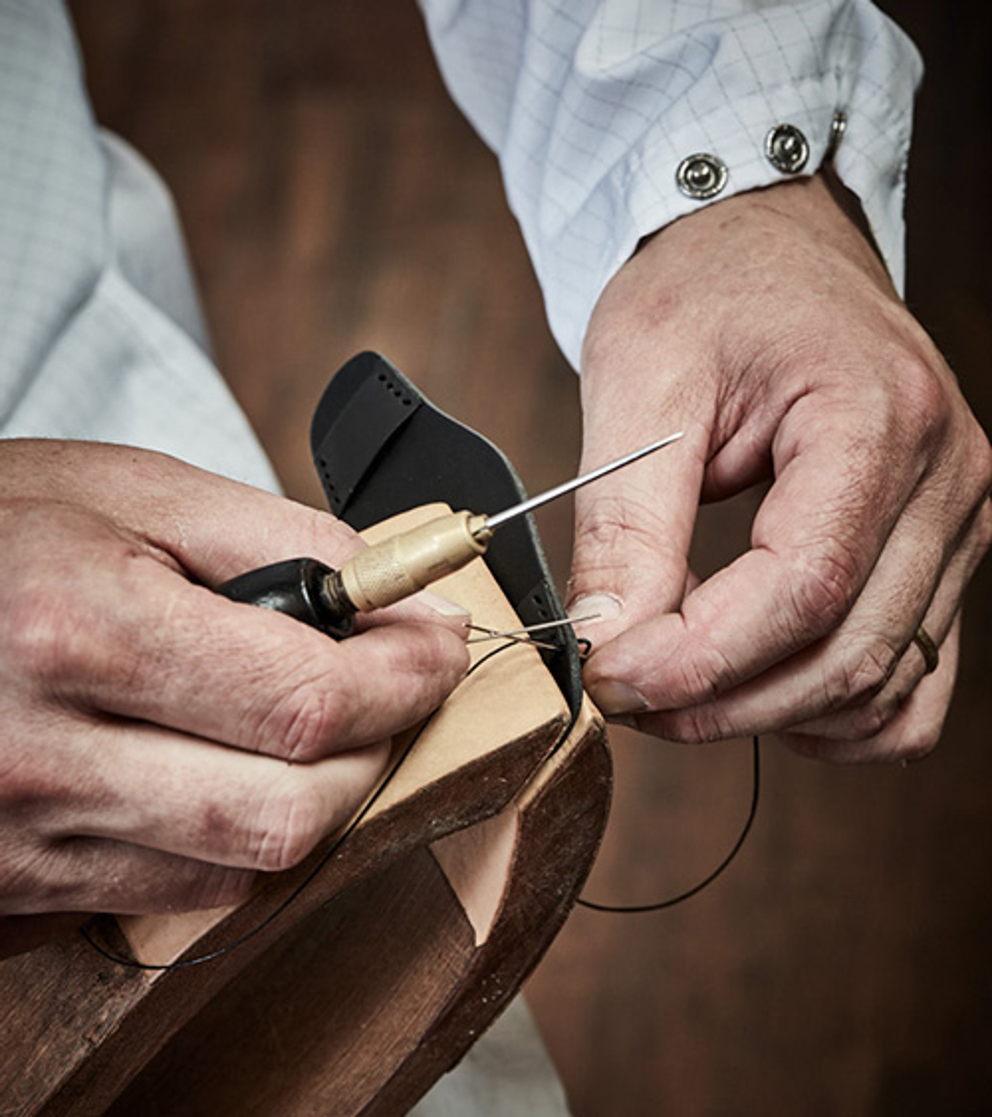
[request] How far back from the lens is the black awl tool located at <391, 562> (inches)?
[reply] 18.0 inches
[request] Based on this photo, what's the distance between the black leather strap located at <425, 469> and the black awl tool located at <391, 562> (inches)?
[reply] 3.4 inches
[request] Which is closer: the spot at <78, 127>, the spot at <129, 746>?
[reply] the spot at <129, 746>
